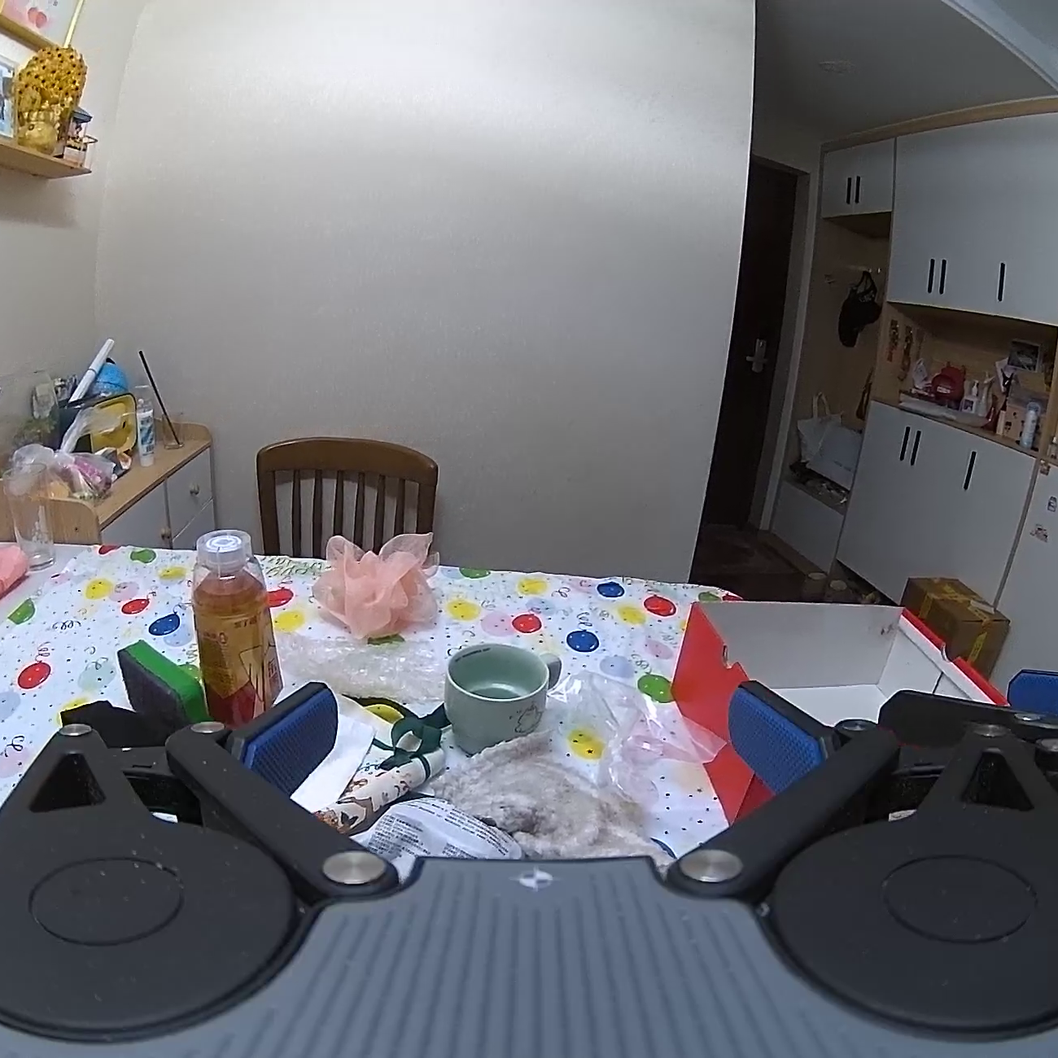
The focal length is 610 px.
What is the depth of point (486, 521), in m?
1.520
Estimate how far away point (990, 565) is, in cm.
172.7
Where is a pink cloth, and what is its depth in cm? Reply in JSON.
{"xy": [383, 592], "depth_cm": 63.5}
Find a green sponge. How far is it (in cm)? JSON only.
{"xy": [162, 688], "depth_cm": 41.6}
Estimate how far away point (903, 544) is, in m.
2.202
